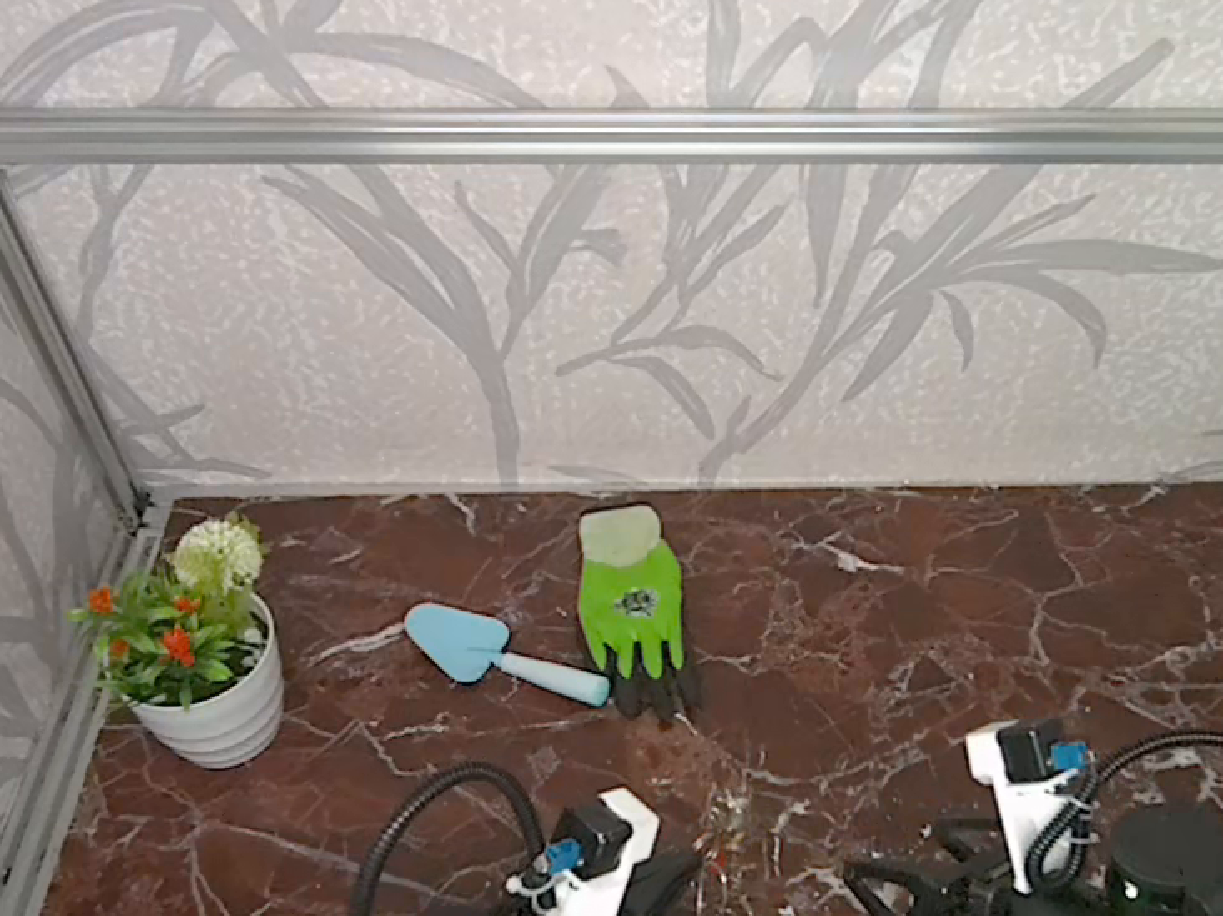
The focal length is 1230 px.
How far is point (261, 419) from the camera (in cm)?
120.2
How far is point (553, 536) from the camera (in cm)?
119.8
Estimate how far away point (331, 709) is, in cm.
107.0
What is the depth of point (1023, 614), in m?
1.139
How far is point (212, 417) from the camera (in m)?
1.202
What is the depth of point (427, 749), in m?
1.047
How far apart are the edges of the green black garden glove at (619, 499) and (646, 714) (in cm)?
23.4
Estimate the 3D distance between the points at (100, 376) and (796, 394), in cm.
65.7
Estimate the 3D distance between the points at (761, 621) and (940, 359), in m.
0.303
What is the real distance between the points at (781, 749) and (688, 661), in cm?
11.2
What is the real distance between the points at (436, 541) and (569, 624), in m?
0.174
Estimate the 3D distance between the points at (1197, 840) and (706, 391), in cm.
70.4
